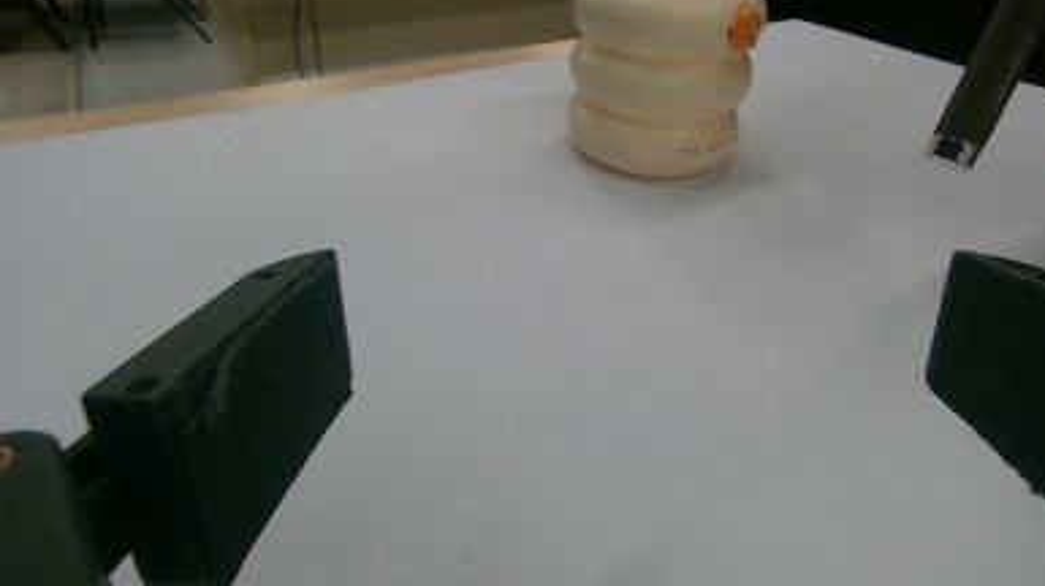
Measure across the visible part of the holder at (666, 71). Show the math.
Actual size: about 9.6 cm
Edge pixels: (570, 66), (749, 74)
Apparent size = sqrt((749 - 570)^2 + (74 - 66)^2) = 179 px
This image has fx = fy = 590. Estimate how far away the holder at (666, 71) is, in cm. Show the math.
Depth = focal length * actual size / apparent size = 590 * 9.6 / 179 = 31.6 cm
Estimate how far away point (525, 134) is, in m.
0.38
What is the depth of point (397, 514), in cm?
16.3
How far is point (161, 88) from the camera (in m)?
2.23
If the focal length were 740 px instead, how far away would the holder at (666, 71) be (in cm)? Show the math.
Depth = focal length * actual size / apparent size = 740 * 9.6 / 179 = 39.7 cm
